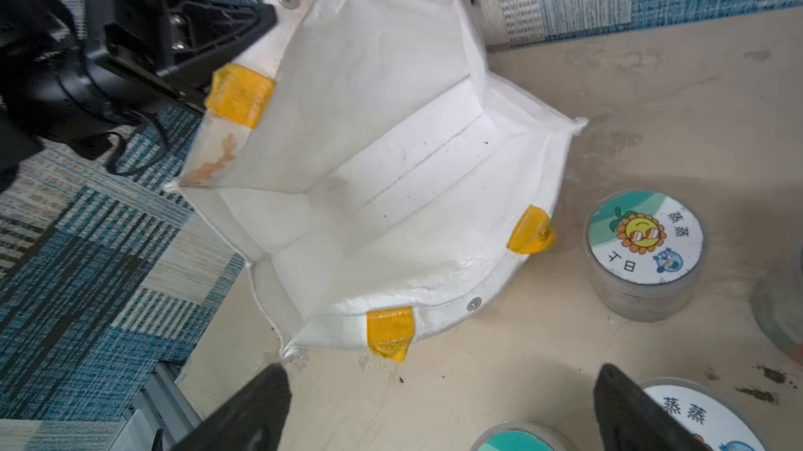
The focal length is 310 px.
pointing line of jaws within 3 centimeters of the bag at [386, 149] No.
If we only count the gripper's forward direction, how far is the bag from the fingertips (centimeters)? 30.4 centimeters.
